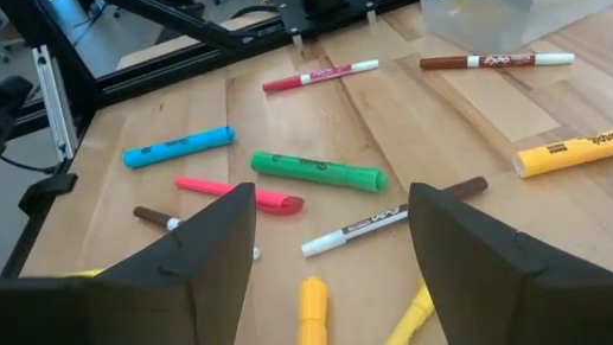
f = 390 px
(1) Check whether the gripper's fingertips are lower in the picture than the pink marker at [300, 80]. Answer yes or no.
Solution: yes
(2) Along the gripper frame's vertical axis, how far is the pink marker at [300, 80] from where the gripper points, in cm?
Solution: down: 4.3 centimetres
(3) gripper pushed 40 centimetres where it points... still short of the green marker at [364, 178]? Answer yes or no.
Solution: no
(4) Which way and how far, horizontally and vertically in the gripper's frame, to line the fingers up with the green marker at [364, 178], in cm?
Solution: right: 3.9 centimetres, then down: 7.9 centimetres
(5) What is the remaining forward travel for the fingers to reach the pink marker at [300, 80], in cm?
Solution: 34.2 centimetres
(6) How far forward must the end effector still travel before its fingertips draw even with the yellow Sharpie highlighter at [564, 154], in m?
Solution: 0.141 metres
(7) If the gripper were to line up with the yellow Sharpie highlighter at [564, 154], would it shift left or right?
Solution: right
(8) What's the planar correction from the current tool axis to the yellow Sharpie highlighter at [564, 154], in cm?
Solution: right: 16.9 centimetres, then down: 4.8 centimetres
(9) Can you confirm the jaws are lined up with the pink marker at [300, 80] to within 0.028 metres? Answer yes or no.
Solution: no
